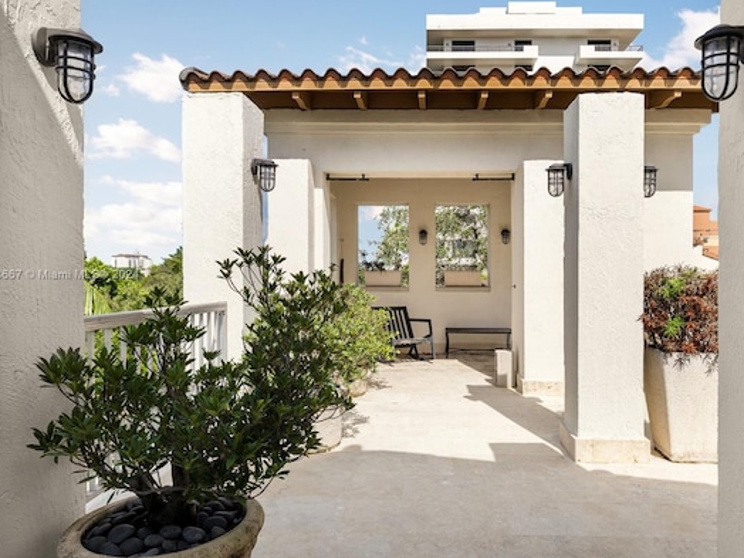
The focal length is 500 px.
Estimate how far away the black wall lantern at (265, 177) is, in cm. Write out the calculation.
Edges: (264, 158), (264, 192)
Physical size ≈ 27.7 cm
Size in the image = 192 − 158 = 34 px
Distance from the camera = focal length × physical size ÷ size in the image = 500 × 27.7 ÷ 34 = 407.4 cm
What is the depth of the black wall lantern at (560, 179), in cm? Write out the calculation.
Edges: (559, 163), (559, 197)
Physical size ≈ 28.9 cm
Size in the image = 197 − 163 = 34 px
Distance from the camera = focal length × physical size ÷ size in the image = 500 × 28.9 ÷ 34 = 425.0 cm
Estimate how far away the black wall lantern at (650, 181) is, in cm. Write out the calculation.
Edges: (650, 165), (649, 198)
Physical size ≈ 37.2 cm
Size in the image = √((650 − 649)² + (198 − 165)²) = 33 px
Distance from the camera = focal length × physical size ÷ size in the image = 500 × 37.2 ÷ 33 = 563.6 cm
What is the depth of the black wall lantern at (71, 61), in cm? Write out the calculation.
Edges: (72, 29), (72, 104)
Physical size ≈ 24.1 cm
Size in the image = 104 − 29 = 75 px
Distance from the camera = focal length × physical size ÷ size in the image = 500 × 24.1 ÷ 75 = 160.7 cm
